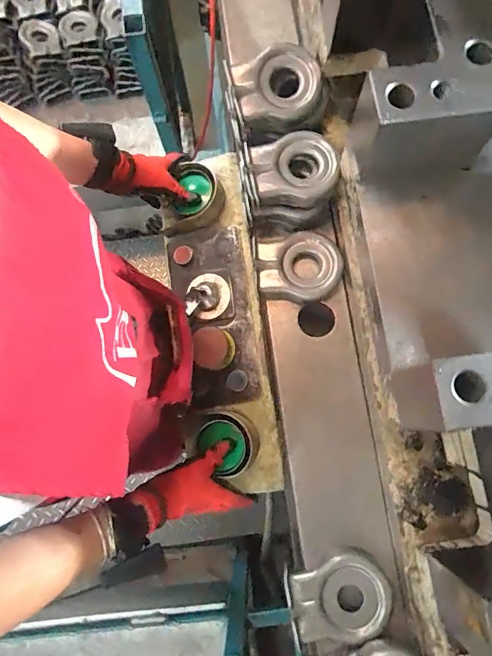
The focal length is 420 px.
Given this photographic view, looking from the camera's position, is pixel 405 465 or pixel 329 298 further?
pixel 329 298

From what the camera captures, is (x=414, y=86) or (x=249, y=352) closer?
(x=414, y=86)

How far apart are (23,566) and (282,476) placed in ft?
1.018

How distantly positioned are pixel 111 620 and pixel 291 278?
2.750 feet

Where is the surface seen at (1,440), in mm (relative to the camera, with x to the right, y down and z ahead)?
(-131, 60, 226)

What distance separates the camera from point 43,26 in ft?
3.183

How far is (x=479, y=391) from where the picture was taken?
33.9 centimetres

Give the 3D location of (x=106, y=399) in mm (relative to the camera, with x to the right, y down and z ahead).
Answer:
(-97, 50, 294)

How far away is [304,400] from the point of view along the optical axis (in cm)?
58.4

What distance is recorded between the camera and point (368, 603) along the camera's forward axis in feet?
1.668

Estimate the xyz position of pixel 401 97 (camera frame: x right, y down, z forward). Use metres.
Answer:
(0.143, -0.212, 0.389)

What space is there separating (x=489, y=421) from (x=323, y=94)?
1.518 ft

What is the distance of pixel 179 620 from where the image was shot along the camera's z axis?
90.2 centimetres

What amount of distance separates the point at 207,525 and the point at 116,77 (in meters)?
1.221

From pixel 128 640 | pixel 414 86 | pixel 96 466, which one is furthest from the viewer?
pixel 128 640

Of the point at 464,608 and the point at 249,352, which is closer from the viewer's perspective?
the point at 464,608

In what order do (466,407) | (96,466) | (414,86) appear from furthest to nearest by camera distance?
(414,86) → (466,407) → (96,466)

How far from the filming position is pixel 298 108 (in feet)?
1.773

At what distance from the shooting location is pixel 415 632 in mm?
489

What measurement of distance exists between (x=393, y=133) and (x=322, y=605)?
58.0 centimetres

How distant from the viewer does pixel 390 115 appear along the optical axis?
0.383 m

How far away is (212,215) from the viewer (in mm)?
627

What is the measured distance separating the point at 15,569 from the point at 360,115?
612 mm
